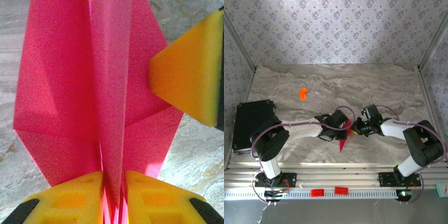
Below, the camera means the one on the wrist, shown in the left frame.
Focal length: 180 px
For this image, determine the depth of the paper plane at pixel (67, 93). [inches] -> About 3.7 inches.
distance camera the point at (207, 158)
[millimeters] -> About 145 millimeters.
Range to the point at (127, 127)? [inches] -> About 4.2 inches.
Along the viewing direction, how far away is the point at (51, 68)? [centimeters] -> About 9.0 centimeters.
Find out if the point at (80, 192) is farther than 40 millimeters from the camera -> Yes.
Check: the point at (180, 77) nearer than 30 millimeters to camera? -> No.
